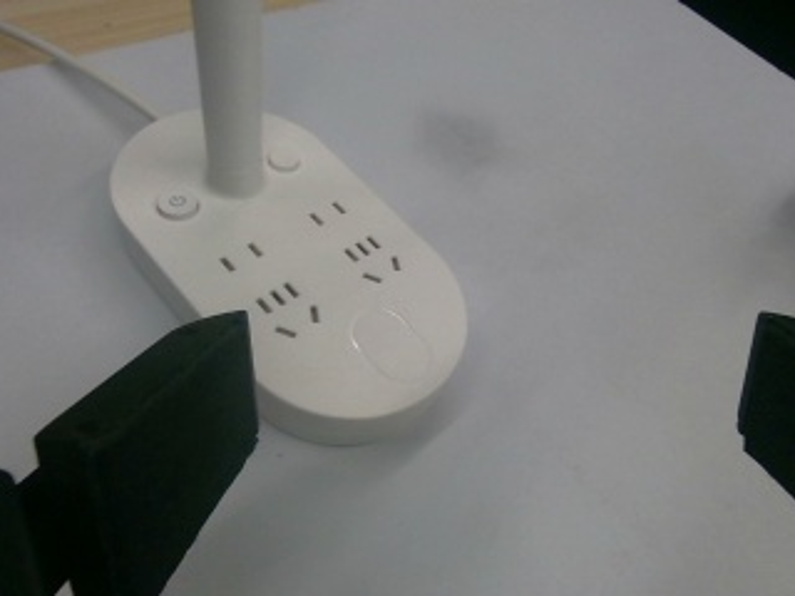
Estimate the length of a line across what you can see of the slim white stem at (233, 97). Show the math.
Actual size ≈ 2.1 cm
Edge pixels: (203, 98), (263, 97)
Apparent size = √((263 - 203)² + (98 - 97)²) = 60 px
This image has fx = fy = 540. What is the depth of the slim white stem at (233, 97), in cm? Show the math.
Distance from the camera = focal length × actual size / apparent size = 540 × 2.1 / 60 = 18.9 cm
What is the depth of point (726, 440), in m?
0.272
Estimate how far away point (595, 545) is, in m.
0.225
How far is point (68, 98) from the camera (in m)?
0.278
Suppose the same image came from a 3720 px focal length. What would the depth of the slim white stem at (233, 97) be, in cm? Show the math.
Distance from the camera = focal length × actual size / apparent size = 3720 × 2.1 / 60 = 130.2 cm
